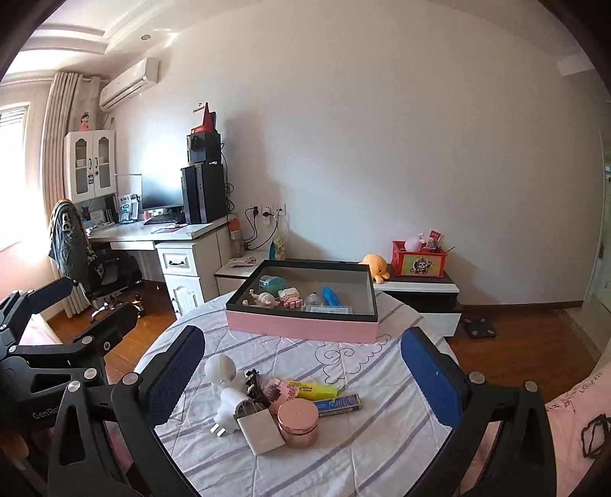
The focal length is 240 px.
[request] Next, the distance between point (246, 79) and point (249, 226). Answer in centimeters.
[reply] Approximately 113 cm
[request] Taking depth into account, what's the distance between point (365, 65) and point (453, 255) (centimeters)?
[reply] Approximately 148 cm
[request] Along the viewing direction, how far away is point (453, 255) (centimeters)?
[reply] Approximately 145 cm
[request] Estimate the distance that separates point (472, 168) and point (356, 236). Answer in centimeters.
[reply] Approximately 99 cm
